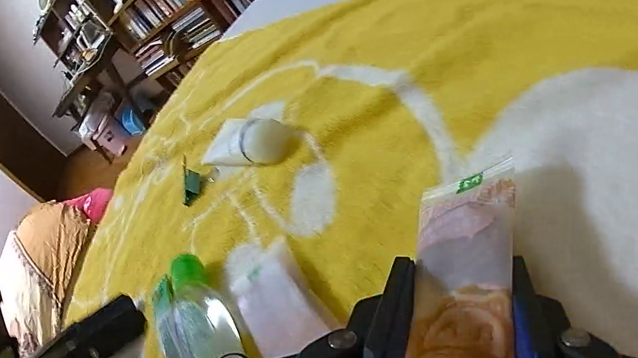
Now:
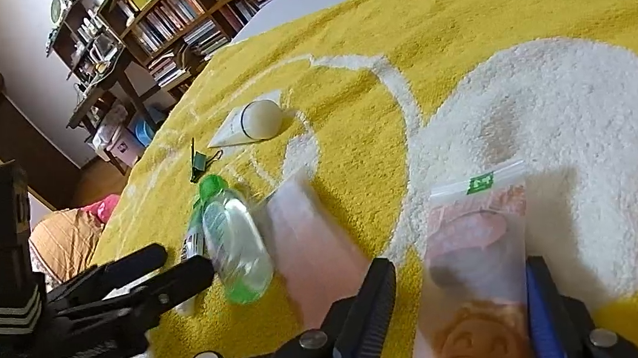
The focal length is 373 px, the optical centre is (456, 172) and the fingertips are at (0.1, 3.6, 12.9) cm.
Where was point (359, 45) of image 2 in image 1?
[374, 54]
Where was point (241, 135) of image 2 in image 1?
[239, 156]
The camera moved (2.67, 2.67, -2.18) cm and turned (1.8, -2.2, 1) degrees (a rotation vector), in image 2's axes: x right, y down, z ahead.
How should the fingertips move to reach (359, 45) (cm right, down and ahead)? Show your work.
In image 1: (374, 54)
Lens distortion: too large to triangulate
Depth ≈ 27.9 cm
Right of the camera ≈ -7.8 cm
Down from the camera ≈ -10.2 cm
Offset = (right, down, depth) - fingertips = (-7.8, -10.2, 27.9) - (0.1, 3.6, 12.9) = (-7.9, -13.8, 15.0) cm
Between the fingers? no
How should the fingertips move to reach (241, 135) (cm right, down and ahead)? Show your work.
In image 1: (239, 156)
Lens distortion: too large to triangulate
Depth ≈ 24.1 cm
Right of the camera ≈ -15.9 cm
Down from the camera ≈ -2.8 cm
Offset = (right, down, depth) - fingertips = (-15.9, -2.8, 24.1) - (0.1, 3.6, 12.9) = (-16.0, -6.4, 11.2) cm
Between the fingers? no
